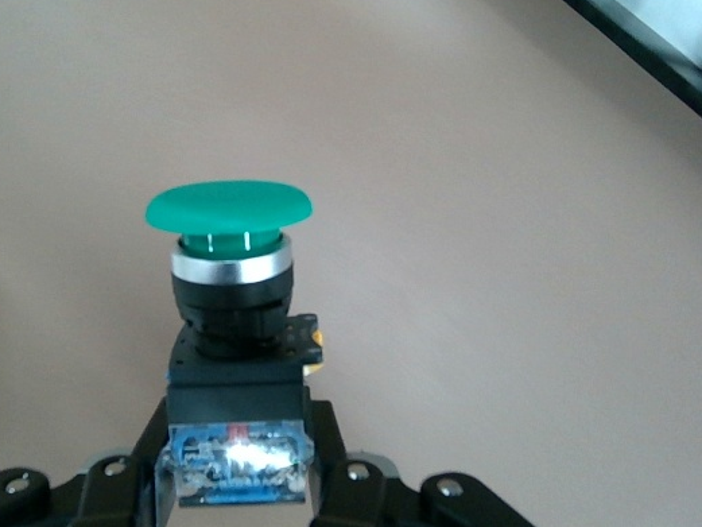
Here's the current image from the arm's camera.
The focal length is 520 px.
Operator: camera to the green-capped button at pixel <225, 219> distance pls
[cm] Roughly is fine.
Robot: about 11 centimeters
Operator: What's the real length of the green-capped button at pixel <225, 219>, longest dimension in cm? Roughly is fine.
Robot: about 4 centimeters
